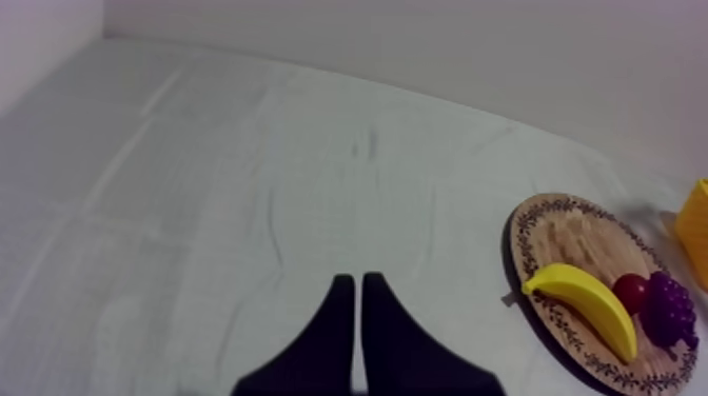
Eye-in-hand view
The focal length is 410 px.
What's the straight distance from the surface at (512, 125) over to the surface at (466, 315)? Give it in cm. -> 42.9cm.
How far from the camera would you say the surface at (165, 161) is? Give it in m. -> 0.404m.
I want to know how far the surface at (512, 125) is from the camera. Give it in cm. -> 66.4cm.
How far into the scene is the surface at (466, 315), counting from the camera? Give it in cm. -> 35.0cm.
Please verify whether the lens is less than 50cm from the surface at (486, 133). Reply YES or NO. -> NO.
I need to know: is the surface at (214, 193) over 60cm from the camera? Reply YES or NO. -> NO.
